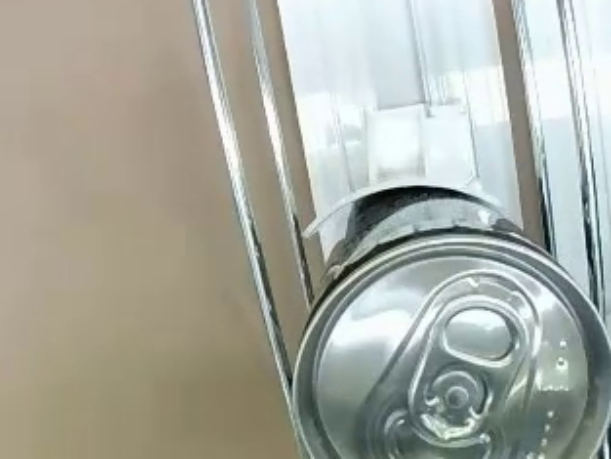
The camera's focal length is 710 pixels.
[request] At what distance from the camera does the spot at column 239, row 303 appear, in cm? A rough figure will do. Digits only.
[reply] 24
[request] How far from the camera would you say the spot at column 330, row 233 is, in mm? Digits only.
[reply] 227
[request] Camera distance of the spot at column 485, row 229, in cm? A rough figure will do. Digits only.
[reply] 11
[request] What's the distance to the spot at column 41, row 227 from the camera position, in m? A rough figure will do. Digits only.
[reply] 0.24
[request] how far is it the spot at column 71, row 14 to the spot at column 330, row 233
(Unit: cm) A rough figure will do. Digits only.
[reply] 12
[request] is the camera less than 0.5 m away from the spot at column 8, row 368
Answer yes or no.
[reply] Yes.
